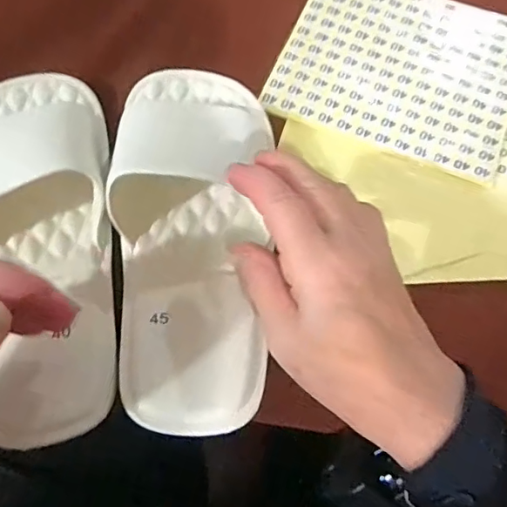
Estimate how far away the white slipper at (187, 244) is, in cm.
30.8
